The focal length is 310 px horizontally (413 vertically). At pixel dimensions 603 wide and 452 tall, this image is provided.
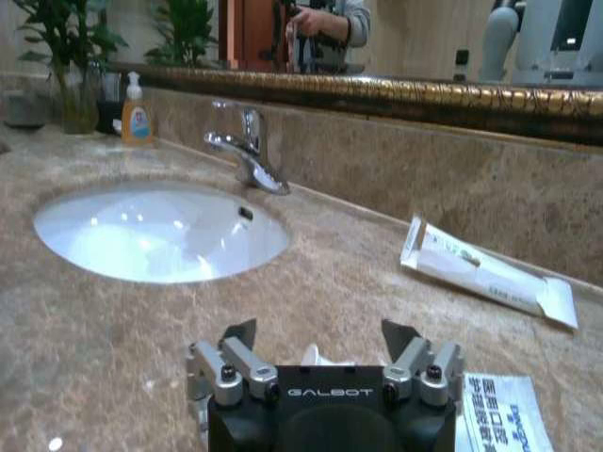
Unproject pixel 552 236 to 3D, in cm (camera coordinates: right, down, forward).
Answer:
(33.5, 0.4, 40.9)

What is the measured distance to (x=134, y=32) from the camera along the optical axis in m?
1.261

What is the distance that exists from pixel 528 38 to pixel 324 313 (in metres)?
1.143

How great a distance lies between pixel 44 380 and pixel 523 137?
54.9 cm

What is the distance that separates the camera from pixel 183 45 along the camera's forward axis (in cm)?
111.9

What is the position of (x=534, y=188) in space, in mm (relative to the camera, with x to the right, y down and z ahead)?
(314, -45, 414)

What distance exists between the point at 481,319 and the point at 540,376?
6.4 cm

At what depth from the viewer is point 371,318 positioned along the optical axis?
295mm

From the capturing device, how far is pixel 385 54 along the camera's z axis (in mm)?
2330

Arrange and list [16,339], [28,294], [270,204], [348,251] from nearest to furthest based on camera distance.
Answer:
[16,339] < [28,294] < [348,251] < [270,204]

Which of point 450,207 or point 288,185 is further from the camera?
point 288,185

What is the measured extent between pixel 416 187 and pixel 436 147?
5.8 centimetres

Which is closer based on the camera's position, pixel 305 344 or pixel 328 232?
pixel 305 344

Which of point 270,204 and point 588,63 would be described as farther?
point 588,63

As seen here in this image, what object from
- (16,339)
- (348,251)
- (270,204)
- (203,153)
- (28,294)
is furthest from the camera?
(203,153)

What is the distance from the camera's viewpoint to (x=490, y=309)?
0.326m

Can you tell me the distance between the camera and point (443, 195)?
489 mm

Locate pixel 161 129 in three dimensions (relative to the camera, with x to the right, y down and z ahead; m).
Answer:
(-0.454, -0.248, 0.982)

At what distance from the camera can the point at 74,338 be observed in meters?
0.244

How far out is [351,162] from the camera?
1.913 ft

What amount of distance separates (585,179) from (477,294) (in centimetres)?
18.9

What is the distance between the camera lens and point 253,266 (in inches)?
16.57

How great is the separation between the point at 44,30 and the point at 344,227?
3.316 feet
